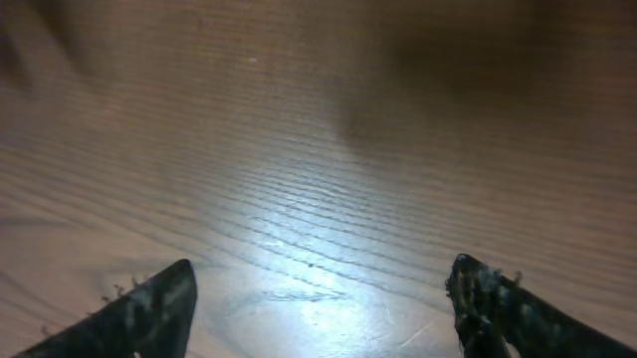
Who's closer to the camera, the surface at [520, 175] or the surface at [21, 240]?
surface at [520, 175]

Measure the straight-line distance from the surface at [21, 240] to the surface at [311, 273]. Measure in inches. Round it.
9

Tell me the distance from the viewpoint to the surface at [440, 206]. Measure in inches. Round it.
7

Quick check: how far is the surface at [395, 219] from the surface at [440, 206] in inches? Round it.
1

